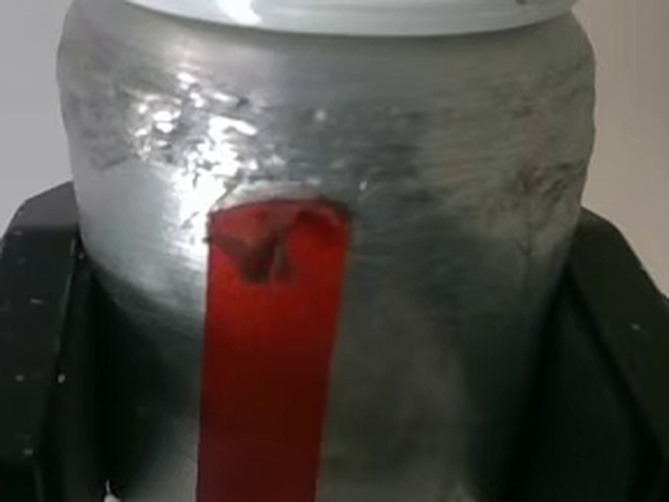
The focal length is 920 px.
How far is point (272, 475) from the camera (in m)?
0.07
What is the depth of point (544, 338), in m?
0.07
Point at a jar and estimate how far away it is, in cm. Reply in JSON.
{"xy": [328, 261], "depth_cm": 6.1}
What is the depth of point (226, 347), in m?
0.07
